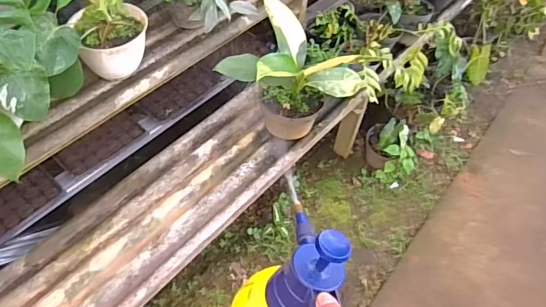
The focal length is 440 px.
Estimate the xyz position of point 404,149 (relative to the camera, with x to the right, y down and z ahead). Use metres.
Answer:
(0.537, -0.020, 1.873)

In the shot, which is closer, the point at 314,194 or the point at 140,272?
the point at 140,272

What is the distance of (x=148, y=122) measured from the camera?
150.2cm

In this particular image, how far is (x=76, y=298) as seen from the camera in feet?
3.782

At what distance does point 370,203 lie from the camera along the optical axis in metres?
1.951

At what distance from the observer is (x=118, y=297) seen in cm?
117.3

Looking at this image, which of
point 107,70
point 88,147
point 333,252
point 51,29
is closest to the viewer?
point 333,252

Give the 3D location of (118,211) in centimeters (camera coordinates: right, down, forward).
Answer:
(-46.9, 17.7, 132.0)

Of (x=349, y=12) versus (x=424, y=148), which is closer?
(x=349, y=12)

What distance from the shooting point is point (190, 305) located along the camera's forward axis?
1.571 meters

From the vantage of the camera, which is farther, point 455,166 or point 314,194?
point 455,166

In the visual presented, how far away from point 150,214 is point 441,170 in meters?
1.389

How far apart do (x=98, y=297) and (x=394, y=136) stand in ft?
4.167

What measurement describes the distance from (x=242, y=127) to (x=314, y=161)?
0.598 m

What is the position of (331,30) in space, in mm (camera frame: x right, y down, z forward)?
(228, -489, 1749)

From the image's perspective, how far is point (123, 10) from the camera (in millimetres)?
1200

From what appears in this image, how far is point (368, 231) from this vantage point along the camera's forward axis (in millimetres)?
1857

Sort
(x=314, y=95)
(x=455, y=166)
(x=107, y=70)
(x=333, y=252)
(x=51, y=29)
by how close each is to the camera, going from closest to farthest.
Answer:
(x=333, y=252) → (x=51, y=29) → (x=107, y=70) → (x=314, y=95) → (x=455, y=166)

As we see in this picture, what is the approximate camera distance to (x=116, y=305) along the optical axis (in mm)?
1173

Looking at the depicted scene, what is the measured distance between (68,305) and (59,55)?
2.115 feet

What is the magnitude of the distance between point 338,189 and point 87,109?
116.1 cm

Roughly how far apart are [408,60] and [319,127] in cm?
53.7

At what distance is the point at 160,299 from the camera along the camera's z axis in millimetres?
1603
